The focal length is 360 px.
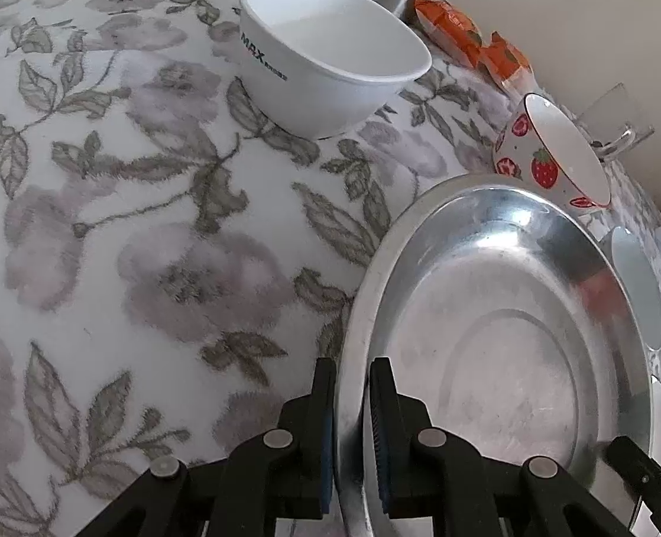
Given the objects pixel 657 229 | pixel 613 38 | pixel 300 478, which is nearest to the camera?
pixel 300 478

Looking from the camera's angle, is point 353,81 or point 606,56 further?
point 606,56

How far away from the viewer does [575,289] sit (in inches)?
7.52

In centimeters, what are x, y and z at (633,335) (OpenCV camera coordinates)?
(20.0, 4.4, 17.6)

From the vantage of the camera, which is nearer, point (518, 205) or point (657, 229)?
point (518, 205)

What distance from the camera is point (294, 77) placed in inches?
6.25

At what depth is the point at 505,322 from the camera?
0.169 metres

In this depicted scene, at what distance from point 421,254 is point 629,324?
0.168m

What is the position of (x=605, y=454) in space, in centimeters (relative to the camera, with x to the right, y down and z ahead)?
(17.3, 11.8, 15.8)

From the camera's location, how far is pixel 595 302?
189mm

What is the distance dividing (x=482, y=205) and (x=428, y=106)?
15.4cm

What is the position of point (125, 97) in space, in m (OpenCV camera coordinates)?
(-0.120, -0.100, 0.170)

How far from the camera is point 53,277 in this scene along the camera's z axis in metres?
0.126

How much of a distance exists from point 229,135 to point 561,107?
0.502 metres

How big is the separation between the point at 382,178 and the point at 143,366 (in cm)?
16.3

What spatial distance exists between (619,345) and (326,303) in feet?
0.646

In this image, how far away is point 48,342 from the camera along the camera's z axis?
0.380 ft

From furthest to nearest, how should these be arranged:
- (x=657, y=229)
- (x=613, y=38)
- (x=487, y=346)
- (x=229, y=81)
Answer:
1. (x=657, y=229)
2. (x=613, y=38)
3. (x=229, y=81)
4. (x=487, y=346)

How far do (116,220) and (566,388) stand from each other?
0.256 metres

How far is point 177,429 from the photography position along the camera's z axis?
0.411ft

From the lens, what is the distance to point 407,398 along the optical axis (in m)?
0.094

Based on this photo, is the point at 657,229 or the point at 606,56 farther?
the point at 657,229

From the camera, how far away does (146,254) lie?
14.7 cm
